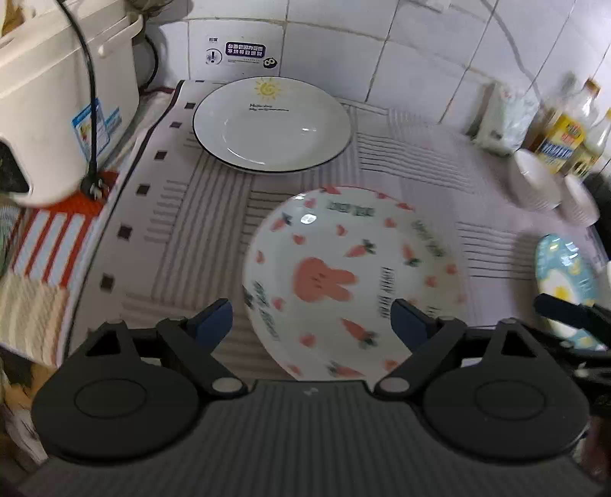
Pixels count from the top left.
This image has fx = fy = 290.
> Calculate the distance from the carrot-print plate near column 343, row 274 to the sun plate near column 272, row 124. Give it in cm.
22.9 centimetres
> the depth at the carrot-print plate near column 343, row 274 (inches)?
Roughly 10.3 inches.
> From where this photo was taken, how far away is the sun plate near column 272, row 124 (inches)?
14.4 inches.
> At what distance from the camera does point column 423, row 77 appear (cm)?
It's roughly 39.4 centimetres from the lens.
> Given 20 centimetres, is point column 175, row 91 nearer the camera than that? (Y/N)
N
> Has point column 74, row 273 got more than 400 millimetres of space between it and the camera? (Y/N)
N
